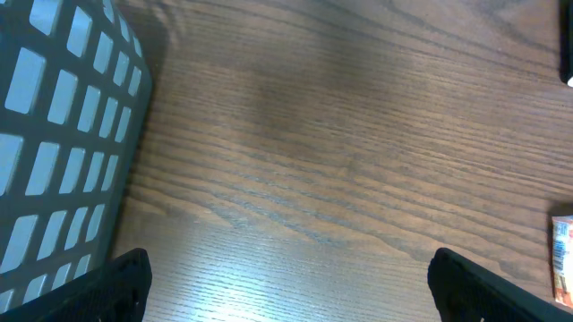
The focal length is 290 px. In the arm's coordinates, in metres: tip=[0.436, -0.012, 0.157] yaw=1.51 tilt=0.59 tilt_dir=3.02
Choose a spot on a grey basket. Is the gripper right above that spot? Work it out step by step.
Grey basket: pixel (76, 79)
Where the gripper would land: (281, 224)
Offset right in the picture ≈ -0.108 m
Offset up in the picture ≈ 0.083 m
Picture right, in the arm's axes = (cos(yaw), sin(yaw)) = (cos(1.51), sin(1.51)) = (0.061, 0.998)
Picture up, in the arm's axes = (-sin(yaw), cos(yaw)) = (-0.998, 0.061)
Move = offset right · picture right + offset up · picture up = -0.108 · (0.061, 0.998) + 0.083 · (-0.998, 0.061) = (-0.089, -0.103) m
Goal = tip + move = (0.436, -0.012) + (-0.089, -0.103) = (0.347, -0.115) m
Length of the move = √((-0.089)² + (-0.103)²) = 0.136 m
Lined up (within 0.02 m)? 0.136 ≥ 0.02, so no
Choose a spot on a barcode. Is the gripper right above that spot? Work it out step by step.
Barcode: pixel (558, 244)
Where the gripper would land: (281, 224)
Offset right in the picture ≈ 0.245 m
Offset up in the picture ≈ -0.017 m
Picture right, in the arm's axes = (cos(yaw), sin(yaw)) = (cos(1.51), sin(1.51)) = (0.061, 0.998)
Picture up, in the arm's axes = (-sin(yaw), cos(yaw)) = (-0.998, 0.061)
Move = offset right · picture right + offset up · picture up = 0.245 · (0.061, 0.998) + (-0.017) · (-0.998, 0.061) = (0.032, 0.243) m
Goal = tip + move = (0.436, -0.012) + (0.032, 0.243) = (0.468, 0.231) m
Length of the move = √(0.032² + 0.243²) = 0.245 m
Lined up (within 0.02 m)? 0.245 ≥ 0.02, so no
